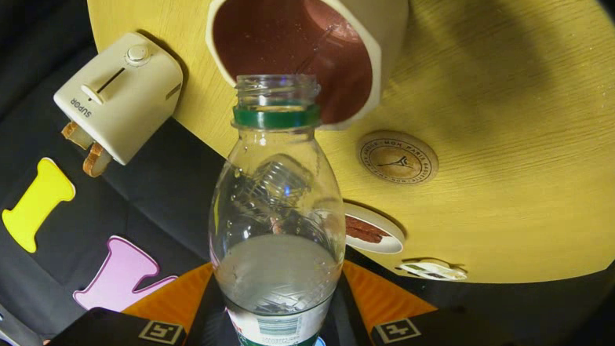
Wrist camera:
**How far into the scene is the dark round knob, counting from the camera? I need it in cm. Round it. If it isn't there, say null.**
null

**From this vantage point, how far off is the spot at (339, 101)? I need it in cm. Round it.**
12 centimetres

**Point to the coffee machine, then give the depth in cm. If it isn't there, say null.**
null

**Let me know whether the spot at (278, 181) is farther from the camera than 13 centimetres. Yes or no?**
No

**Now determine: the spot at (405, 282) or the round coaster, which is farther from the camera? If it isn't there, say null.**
The spot at (405, 282)

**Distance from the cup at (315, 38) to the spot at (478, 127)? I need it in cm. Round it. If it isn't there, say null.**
15 centimetres

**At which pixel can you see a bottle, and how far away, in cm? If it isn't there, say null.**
(278, 221), 9 centimetres

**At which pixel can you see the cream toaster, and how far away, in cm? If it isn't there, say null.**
(118, 96), 23 centimetres

